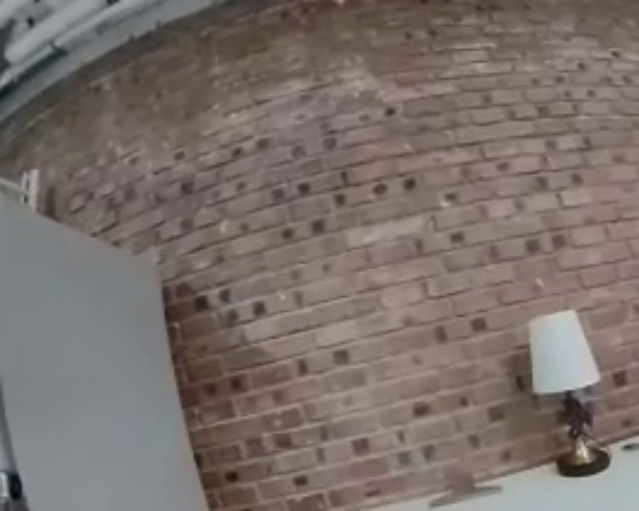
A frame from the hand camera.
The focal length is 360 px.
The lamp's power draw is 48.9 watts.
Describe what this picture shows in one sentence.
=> A tilted view shows a brick wall with a white-shaded lamp on a white surface at the lower right, a plain gray panel at the left and pale pipes at the upper left.
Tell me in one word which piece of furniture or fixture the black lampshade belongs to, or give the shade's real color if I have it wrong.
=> White
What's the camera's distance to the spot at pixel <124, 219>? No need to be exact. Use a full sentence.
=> Along the camera's viewing axis, the spot at pixel <124, 219> is 120 cm out.
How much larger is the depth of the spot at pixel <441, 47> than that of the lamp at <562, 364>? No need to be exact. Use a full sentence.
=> The distance from the camera to the spot at pixel <441, 47> exceeds that to the lamp at <562, 364> by 49 cm.
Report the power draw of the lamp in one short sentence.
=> The lamp draws 48.9 watts.
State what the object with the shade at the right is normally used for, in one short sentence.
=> It is normally used to light up a room.
